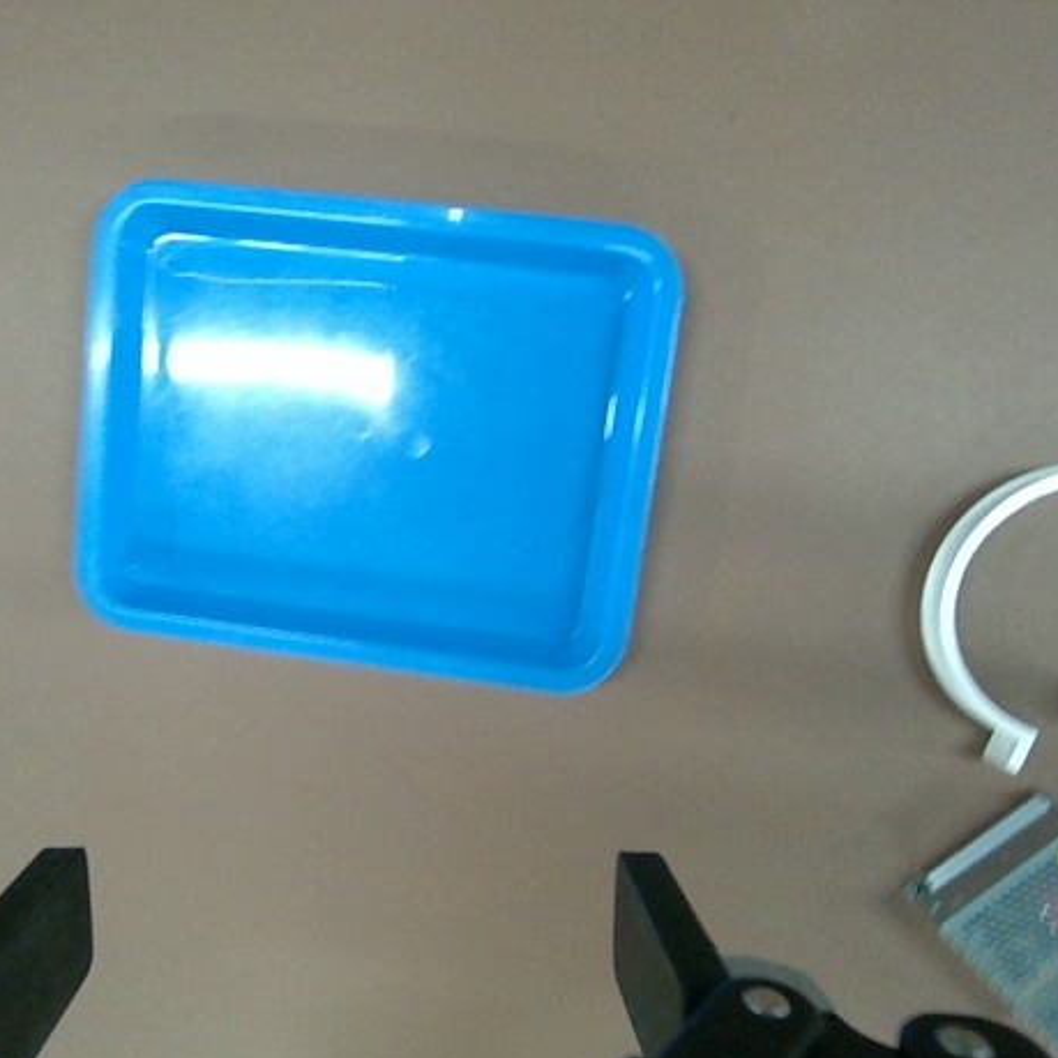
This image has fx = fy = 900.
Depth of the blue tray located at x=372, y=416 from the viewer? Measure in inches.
I'd say 21.1 inches.

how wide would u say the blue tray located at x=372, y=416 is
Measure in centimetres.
Close to 33.2 centimetres.

